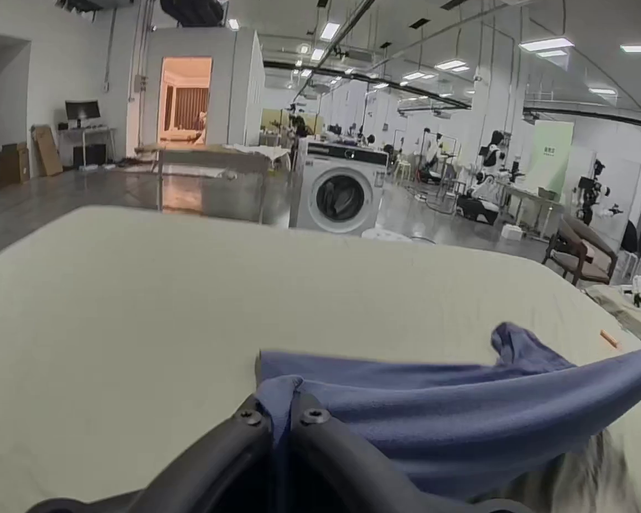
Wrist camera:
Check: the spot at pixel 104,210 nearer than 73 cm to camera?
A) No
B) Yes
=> A
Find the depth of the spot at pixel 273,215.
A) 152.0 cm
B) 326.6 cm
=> B
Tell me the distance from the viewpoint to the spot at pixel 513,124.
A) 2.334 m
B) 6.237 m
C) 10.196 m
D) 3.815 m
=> B
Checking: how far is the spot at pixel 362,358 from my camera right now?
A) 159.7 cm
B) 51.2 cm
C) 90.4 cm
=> B
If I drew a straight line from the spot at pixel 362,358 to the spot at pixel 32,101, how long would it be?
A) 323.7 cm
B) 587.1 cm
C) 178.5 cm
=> B
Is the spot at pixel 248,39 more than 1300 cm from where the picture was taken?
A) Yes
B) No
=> B
